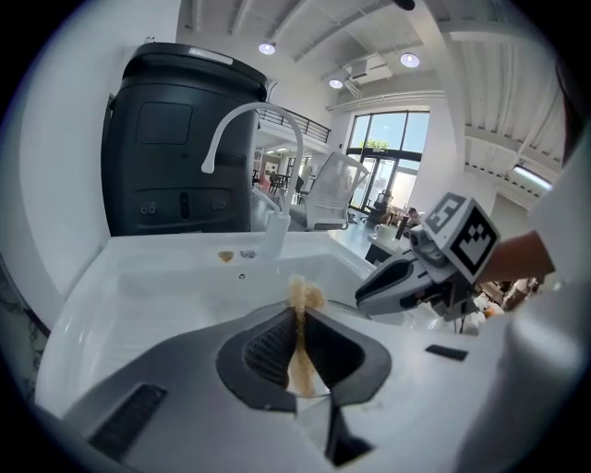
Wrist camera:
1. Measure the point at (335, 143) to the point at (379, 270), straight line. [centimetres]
About 723.2 centimetres.
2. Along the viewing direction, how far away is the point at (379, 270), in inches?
About 8.1 inches.
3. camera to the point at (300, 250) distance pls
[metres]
About 0.424 metres.
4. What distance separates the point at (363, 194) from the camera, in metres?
About 5.173 metres.
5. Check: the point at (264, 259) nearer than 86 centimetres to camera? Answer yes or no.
Yes.
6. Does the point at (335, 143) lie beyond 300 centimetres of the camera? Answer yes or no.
Yes.
